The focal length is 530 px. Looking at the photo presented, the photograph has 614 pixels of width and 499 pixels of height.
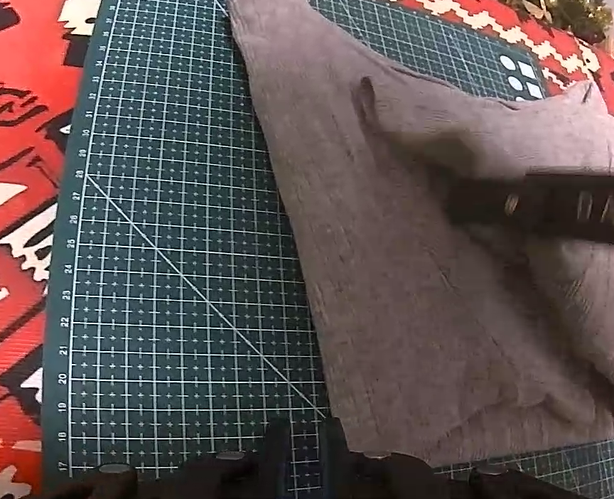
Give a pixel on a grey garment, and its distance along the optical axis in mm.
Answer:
[418, 276], 219 mm

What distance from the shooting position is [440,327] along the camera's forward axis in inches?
8.39

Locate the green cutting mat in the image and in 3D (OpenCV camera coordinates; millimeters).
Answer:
(169, 240), at (-53, -4, 202)

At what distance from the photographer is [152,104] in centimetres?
22.4

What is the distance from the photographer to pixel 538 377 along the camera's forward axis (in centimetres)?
22.3

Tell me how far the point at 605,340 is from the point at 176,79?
0.249m

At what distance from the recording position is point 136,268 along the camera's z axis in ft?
0.631

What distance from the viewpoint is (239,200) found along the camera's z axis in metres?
0.220

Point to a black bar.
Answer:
(595,219)

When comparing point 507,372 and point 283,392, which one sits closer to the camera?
point 283,392

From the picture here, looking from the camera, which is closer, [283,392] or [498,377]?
[283,392]

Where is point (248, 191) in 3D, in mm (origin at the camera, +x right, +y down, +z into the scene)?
(-25, -25, 224)

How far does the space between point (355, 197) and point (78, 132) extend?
121mm

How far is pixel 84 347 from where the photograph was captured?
17.4 centimetres

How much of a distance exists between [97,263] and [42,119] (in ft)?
0.241

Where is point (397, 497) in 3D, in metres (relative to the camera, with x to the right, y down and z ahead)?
(0.016, 0.043, 0.084)

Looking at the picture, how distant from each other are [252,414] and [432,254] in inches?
4.03

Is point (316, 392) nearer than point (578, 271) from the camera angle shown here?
Yes

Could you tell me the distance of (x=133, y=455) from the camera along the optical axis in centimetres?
16.5

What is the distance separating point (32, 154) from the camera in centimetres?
19.6
